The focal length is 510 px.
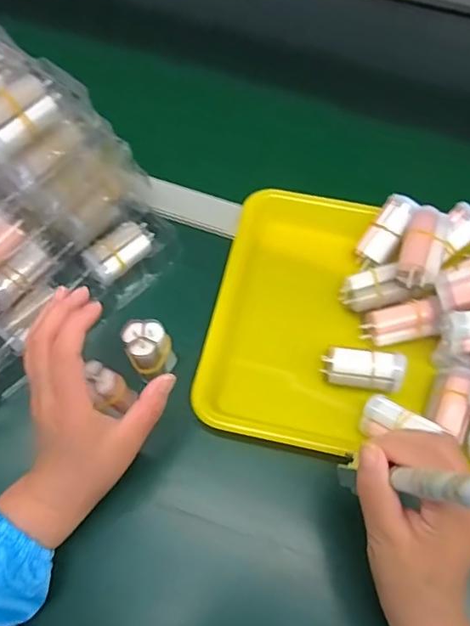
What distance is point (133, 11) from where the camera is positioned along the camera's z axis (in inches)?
59.89

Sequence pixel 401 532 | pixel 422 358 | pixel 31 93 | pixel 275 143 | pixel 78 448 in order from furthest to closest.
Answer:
pixel 275 143
pixel 422 358
pixel 31 93
pixel 78 448
pixel 401 532

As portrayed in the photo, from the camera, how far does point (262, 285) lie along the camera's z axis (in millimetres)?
503

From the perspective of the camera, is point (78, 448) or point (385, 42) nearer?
point (78, 448)

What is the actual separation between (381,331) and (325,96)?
53.26 inches

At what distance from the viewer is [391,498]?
304 mm

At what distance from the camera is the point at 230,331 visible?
47.7 cm

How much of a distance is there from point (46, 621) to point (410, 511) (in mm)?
305

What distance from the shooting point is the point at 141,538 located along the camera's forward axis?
1.455 feet

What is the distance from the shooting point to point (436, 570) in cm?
29.3

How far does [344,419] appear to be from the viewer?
43.8 cm

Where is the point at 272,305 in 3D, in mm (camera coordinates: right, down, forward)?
(36, -6, 498)

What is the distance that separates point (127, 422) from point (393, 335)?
25.1 centimetres

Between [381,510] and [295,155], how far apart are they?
156.5 centimetres

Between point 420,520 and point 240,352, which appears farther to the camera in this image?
point 240,352

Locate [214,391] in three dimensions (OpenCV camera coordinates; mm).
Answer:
(-18, 71, 450)

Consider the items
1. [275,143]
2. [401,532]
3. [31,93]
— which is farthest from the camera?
[275,143]

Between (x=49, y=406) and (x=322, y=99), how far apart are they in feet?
5.03

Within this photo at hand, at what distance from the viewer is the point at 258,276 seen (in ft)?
1.66

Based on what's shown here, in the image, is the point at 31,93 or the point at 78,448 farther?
the point at 31,93

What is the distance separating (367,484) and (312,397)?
14.7 cm

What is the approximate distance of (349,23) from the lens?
4.815 ft

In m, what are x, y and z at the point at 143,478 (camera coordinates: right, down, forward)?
(-0.086, 0.155, 0.459)
